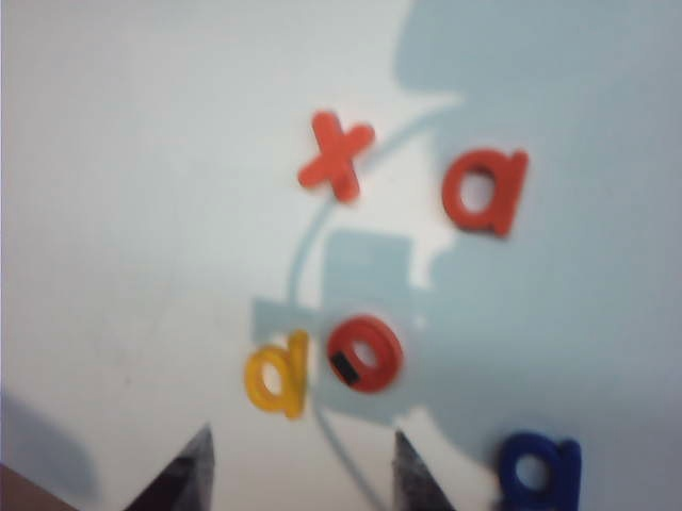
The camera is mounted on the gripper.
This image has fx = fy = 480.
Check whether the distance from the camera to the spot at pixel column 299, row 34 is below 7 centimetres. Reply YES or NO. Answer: NO
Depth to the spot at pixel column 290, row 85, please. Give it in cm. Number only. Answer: 15.3
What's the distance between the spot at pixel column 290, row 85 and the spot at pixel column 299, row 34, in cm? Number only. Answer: 1.5
